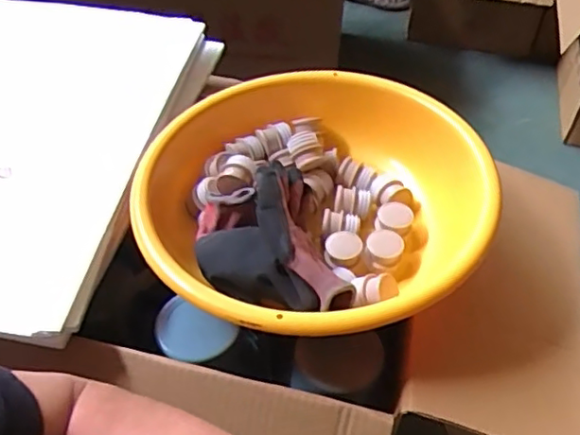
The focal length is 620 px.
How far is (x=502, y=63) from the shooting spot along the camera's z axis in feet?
5.379

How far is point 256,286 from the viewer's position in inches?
23.83

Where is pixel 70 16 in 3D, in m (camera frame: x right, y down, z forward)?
(-0.344, -0.315, 0.968)

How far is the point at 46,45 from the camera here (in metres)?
1.037

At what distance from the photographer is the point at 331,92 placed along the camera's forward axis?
0.742 m

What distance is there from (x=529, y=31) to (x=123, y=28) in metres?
1.150

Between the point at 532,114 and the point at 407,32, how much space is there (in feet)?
1.478

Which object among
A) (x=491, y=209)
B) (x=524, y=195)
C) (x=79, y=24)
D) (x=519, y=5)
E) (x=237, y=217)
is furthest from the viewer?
(x=519, y=5)

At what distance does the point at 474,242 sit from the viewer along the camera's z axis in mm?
558

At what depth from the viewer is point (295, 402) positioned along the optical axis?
548 millimetres

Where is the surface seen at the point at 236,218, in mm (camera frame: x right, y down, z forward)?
(-57, 2, 654)

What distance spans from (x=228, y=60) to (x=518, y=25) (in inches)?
30.62

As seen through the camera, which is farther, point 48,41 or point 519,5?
point 519,5

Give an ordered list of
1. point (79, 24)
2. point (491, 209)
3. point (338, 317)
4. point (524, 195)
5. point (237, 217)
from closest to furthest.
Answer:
point (338, 317) → point (491, 209) → point (237, 217) → point (524, 195) → point (79, 24)

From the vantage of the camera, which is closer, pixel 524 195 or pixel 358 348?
pixel 358 348

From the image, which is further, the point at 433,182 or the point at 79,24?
the point at 79,24

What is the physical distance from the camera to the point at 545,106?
58.83 inches

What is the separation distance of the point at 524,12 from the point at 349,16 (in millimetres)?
530

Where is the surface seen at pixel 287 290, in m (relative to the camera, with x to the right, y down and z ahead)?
(-0.003, 0.072, 0.600)

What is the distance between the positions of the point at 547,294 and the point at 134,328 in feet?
1.457

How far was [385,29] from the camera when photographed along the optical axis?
1.773 meters

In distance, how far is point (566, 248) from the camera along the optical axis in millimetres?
724

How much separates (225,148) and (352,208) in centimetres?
16.6
